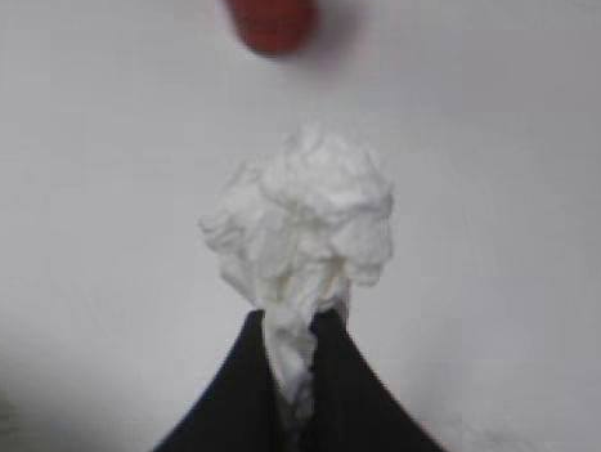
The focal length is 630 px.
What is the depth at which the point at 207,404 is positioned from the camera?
3.37 inches

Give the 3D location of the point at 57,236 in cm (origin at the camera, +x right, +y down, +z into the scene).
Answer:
(-13.4, 0.6, 34.9)

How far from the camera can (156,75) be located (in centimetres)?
36.4

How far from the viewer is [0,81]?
37.3cm

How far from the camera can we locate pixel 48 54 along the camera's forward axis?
0.373m

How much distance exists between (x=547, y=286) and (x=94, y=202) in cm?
24.4

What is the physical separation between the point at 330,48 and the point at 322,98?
0.030m

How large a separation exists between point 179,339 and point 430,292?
5.18 inches

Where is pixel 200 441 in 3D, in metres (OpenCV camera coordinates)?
(-0.012, 0.026, 0.077)

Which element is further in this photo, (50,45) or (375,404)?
(50,45)

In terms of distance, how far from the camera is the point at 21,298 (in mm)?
343

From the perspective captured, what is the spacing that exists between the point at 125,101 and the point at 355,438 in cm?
32.0

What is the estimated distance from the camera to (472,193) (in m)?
0.330

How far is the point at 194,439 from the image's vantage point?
0.078m

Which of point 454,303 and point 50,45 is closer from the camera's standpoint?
point 454,303

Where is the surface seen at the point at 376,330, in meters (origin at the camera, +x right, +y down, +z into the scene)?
(0.038, 0.053, 0.319)

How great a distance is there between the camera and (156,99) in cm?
36.1

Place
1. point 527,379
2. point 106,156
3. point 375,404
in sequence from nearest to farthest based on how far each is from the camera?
point 375,404, point 527,379, point 106,156

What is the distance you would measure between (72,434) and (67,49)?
21.6 centimetres

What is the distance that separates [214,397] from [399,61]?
0.966 ft

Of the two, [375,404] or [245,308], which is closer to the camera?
[375,404]

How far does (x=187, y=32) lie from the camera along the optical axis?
1.205 ft

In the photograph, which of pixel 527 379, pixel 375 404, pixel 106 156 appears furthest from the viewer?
pixel 106 156
